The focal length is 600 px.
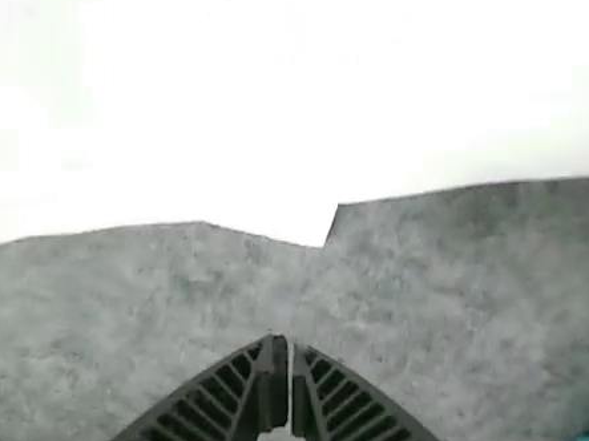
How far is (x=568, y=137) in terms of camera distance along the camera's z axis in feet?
0.490

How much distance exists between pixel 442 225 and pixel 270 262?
50 millimetres

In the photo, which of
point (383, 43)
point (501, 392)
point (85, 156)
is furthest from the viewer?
point (501, 392)

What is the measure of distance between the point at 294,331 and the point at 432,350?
1.72 inches

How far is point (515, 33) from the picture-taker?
0.141 m

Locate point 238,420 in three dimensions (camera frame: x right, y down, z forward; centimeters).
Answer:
(-1.0, 3.6, 10.6)

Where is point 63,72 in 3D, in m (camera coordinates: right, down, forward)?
(-0.058, -0.037, 0.157)

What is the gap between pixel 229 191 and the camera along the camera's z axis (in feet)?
0.546

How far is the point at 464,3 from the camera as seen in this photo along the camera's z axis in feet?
0.457

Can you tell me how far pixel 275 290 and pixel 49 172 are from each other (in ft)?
0.231

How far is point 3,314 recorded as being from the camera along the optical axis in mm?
194

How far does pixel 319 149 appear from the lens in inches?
6.23

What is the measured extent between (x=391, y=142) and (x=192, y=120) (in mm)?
52

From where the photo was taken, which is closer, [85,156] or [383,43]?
[383,43]

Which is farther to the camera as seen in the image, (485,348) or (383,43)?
(485,348)

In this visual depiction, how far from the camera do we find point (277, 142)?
6.25 inches

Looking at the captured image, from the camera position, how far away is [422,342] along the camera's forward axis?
18.2cm

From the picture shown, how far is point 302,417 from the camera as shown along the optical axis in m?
0.118

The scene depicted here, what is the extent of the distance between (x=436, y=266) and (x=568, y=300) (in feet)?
0.132

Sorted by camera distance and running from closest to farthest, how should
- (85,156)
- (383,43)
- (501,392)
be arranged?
(383,43) < (85,156) < (501,392)

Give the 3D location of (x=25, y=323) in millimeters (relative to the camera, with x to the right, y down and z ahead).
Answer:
(-85, 33, 194)

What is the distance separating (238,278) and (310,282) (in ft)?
0.070
